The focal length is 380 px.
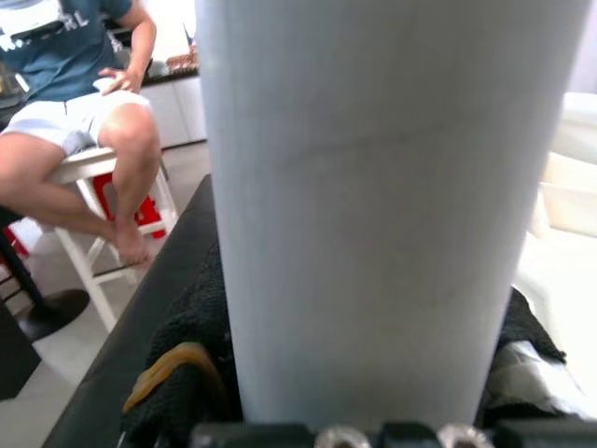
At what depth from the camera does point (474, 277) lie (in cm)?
6.2

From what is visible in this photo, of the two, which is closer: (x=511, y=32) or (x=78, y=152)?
(x=511, y=32)

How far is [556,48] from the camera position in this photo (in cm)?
4.8

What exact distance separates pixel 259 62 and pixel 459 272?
0.144ft

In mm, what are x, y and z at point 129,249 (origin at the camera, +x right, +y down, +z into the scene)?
(-527, 93, 1153)

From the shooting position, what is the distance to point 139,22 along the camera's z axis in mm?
1068

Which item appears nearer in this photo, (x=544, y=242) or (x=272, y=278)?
(x=272, y=278)

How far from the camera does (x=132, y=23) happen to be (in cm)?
106.3

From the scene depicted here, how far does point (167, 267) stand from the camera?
29.0 cm

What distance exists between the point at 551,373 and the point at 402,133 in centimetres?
4.8

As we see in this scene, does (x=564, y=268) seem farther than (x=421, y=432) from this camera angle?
Yes

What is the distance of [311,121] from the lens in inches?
2.03

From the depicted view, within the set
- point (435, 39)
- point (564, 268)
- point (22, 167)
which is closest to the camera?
point (435, 39)

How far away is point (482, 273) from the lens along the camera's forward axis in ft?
0.203

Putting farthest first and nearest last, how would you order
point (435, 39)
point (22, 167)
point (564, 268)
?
point (22, 167), point (564, 268), point (435, 39)

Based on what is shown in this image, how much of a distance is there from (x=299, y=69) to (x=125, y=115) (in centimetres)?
108.0

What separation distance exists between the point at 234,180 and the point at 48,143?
1.119 meters

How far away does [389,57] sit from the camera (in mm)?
47

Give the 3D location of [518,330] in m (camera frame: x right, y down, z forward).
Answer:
(0.038, 0.020, 0.066)

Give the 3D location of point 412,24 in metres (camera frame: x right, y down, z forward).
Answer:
(0.014, -0.024, 0.045)

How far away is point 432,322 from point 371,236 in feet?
0.065

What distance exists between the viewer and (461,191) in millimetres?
54

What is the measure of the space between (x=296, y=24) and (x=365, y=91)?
12mm
